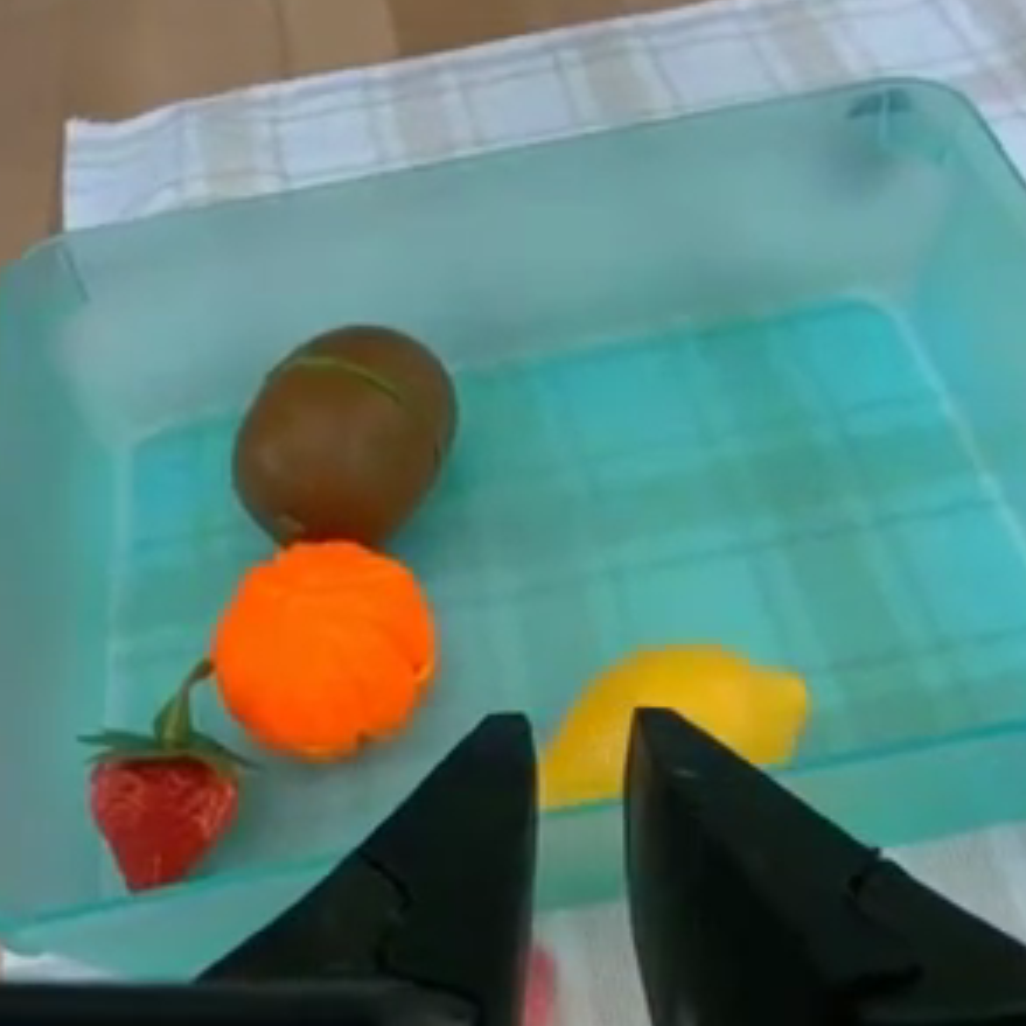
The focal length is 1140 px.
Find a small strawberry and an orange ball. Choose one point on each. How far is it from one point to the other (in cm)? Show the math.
Small strawberry: at (162, 782), depth ≈ 24.7 cm
Orange ball: at (323, 642), depth ≈ 25.2 cm
Offset across the image ≈ 4.6 cm
Depth offset = 25.2 - 24.7 = 0.5 cm
Total distance = √(offset across the image² + depth offset²) = √(4.6² + 0.5²) = 4.6 cm
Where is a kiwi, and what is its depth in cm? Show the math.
Position in the image: (348, 418)
Edges: (260, 523), (429, 355)
Size in pixels = √((429 - 260)² + (523 - 355)²) = 238 px
True size ≈ 6.1 cm
Depth = focal length · true size / size in pixels = 1140 · 6.1 / 238 = 29.2 cm
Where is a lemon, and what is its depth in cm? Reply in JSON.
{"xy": [744, 698], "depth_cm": 22.7}
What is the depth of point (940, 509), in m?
0.297
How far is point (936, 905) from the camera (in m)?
0.068
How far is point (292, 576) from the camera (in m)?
0.259
